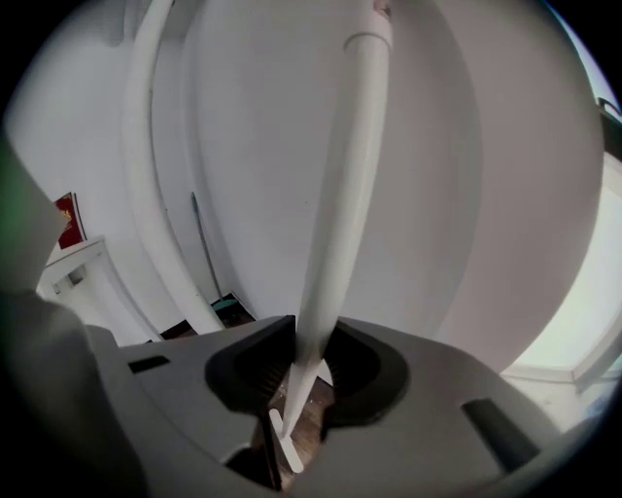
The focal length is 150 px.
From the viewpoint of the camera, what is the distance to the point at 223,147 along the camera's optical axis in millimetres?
247

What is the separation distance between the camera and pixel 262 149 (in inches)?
6.63

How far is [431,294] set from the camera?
0.10 metres

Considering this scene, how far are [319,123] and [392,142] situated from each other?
66mm

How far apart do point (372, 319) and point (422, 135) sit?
0.577 feet

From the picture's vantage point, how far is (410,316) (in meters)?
0.12

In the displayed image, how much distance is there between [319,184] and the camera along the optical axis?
0.13 m

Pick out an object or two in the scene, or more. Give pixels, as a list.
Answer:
- handle (345, 195)

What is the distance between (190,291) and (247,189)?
0.40m

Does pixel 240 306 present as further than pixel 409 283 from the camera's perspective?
Yes

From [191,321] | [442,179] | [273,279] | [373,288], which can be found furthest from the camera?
[191,321]

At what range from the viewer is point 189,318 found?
38.5 centimetres

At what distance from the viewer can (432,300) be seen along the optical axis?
0.317 feet

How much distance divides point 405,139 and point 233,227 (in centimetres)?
39.6

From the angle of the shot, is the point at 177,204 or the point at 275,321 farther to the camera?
the point at 177,204

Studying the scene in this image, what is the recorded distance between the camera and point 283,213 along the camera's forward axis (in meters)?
0.19

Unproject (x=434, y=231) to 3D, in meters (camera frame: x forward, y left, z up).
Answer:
(0.081, -0.082, 0.009)

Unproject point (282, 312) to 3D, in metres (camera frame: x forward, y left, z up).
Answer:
(0.360, 0.076, -0.173)
